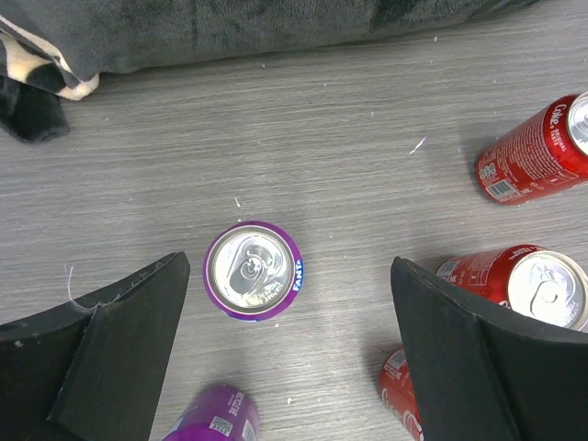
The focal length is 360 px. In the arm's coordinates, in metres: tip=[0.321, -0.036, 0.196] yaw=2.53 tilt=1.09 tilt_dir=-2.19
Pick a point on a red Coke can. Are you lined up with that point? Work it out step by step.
Red Coke can: at (397, 394)
Going straight down, the gripper lands at: (286, 273)
Gap right in the picture: about 0.082 m
Gap up in the picture: about -0.083 m
Picture right, in the arm's axes = (cos(yaw), sin(yaw)) = (cos(2.53), sin(2.53)) = (-0.819, 0.574)
Picture up, in the arm's axes = (-sin(yaw), cos(yaw)) = (-0.574, -0.819)
Move = gap right * picture right + gap up * picture up = 0.082 * (-0.819, 0.574) + (-0.083) * (-0.574, -0.819) = (-0.020, 0.115) m
Target = tip + move = (0.321, -0.036) + (-0.020, 0.115) = (0.301, 0.079) m
Length of the move = sqrt((-0.020)^2 + 0.115^2) = 0.117 m
Lined up (within 0.02 m)? 0.117 >= 0.02, so no
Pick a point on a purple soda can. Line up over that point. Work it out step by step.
Purple soda can: at (254, 266)
Going straight down, the gripper lands at: (286, 273)
Gap right in the picture: about -0.020 m
Gap up in the picture: about 0.004 m
Picture right, in the arm's axes = (cos(yaw), sin(yaw)) = (cos(2.53), sin(2.53)) = (-0.819, 0.574)
Picture up, in the arm's axes = (-sin(yaw), cos(yaw)) = (-0.574, -0.819)
Move = gap right * picture right + gap up * picture up = -0.020 * (-0.819, 0.574) + 0.004 * (-0.574, -0.819) = (0.014, -0.015) m
Target = tip + move = (0.321, -0.036) + (0.014, -0.015) = (0.335, -0.051) m
Length of the move = sqrt(0.014^2 + (-0.015)^2) = 0.021 m
Already lined up (within 0.02 m)? 0.021 >= 0.02, so no
